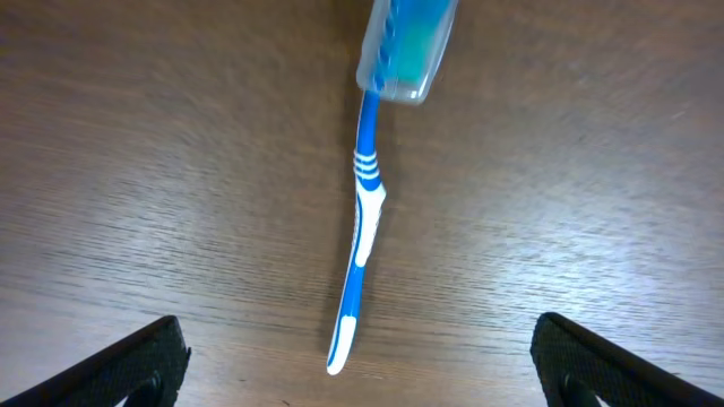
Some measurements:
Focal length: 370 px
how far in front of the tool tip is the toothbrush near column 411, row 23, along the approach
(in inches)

About 1.7 inches, forward only.

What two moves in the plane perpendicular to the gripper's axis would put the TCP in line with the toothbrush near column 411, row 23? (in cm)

It's 1.4 centimeters to the right and 7.3 centimeters up.

